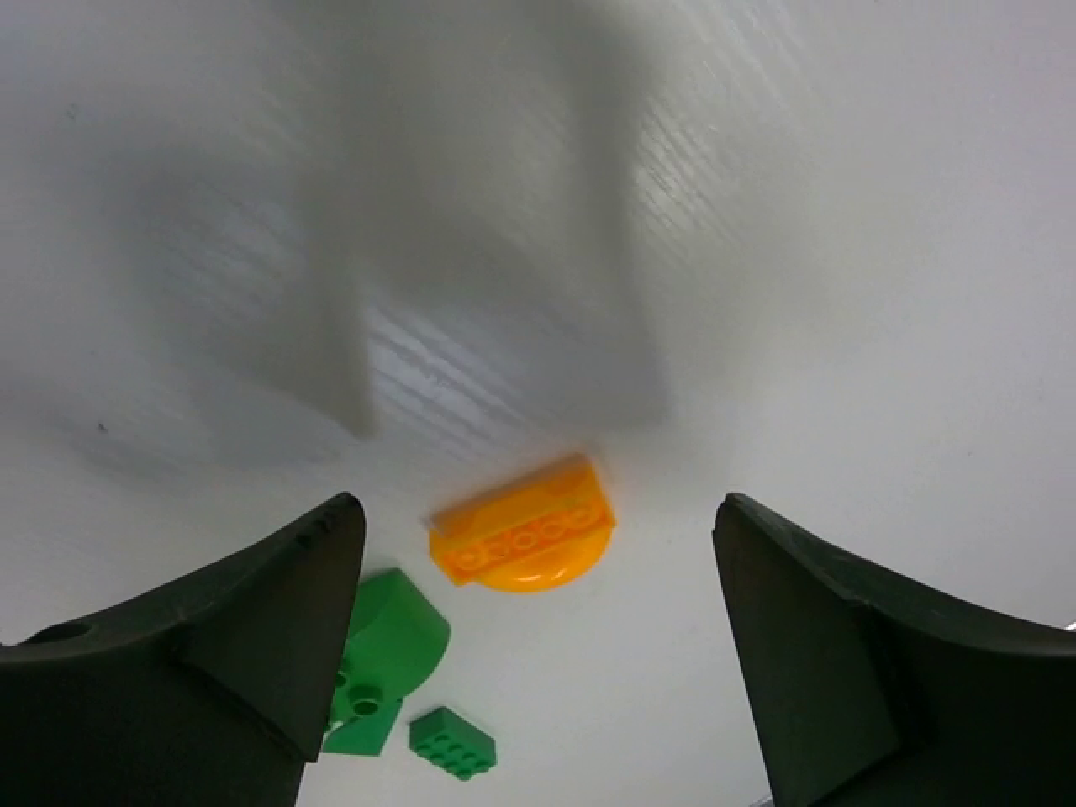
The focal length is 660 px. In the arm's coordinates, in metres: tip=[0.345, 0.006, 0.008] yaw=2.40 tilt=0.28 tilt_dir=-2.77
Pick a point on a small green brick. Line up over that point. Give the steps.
Small green brick: pixel (451, 740)
Going straight down, the gripper lands at: (525, 447)
Gap right in the image ≈ -0.029 m
Gap up in the image ≈ -0.119 m
Image right, in the arm's axes = (cos(yaw), sin(yaw)) = (cos(2.40), sin(2.40)) = (-0.737, 0.675)
Image up, in the arm's axes = (-sin(yaw), cos(yaw)) = (-0.675, -0.737)
Move = gap right · image right + gap up · image up = -0.029 · (-0.737, 0.675) + (-0.119) · (-0.675, -0.737) = (0.102, 0.068) m
Target = tip + move = (0.345, 0.006) + (0.102, 0.068) = (0.447, 0.074) m
Length of the move = √(0.102² + 0.068²) = 0.123 m
Lined up to begin with (within 0.02 m)? 0.123 ≥ 0.02, so no
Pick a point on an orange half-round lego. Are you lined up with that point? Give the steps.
Orange half-round lego: pixel (525, 532)
Going straight down, the gripper lands at: (525, 447)
Gap right in the image ≈ -0.002 m
Gap up in the image ≈ -0.020 m
Image right, in the arm's axes = (cos(yaw), sin(yaw)) = (cos(2.40), sin(2.40)) = (-0.737, 0.675)
Image up, in the arm's axes = (-sin(yaw), cos(yaw)) = (-0.675, -0.737)
Move = gap right · image right + gap up · image up = -0.002 · (-0.737, 0.675) + (-0.020) · (-0.675, -0.737) = (0.015, 0.013) m
Target = tip + move = (0.345, 0.006) + (0.015, 0.013) = (0.360, 0.019) m
Length of the move = √(0.015² + 0.013²) = 0.01985 m
Lined up (within 0.02 m)? 0.01985 < 0.02, so yes
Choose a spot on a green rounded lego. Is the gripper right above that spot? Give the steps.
Green rounded lego: pixel (389, 646)
Going straight down, the gripper lands at: (525, 447)
Gap right in the image ≈ -0.041 m
Gap up in the image ≈ -0.054 m
Image right, in the arm's axes = (cos(yaw), sin(yaw)) = (cos(2.40), sin(2.40)) = (-0.737, 0.675)
Image up, in the arm's axes = (-sin(yaw), cos(yaw)) = (-0.675, -0.737)
Move = gap right · image right + gap up · image up = -0.041 · (-0.737, 0.675) + (-0.054) · (-0.675, -0.737) = (0.067, 0.012) m
Target = tip + move = (0.345, 0.006) + (0.067, 0.012) = (0.412, 0.018) m
Length of the move = √(0.067² + 0.012²) = 0.068 m
Lined up (within 0.02 m)? 0.068 ≥ 0.02, so no
